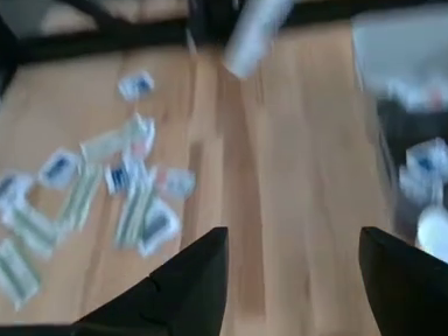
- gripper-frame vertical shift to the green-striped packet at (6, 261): 17.7 centimeters down
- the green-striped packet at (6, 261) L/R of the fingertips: Left
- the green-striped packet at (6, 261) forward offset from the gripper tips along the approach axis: 25.2 centimeters
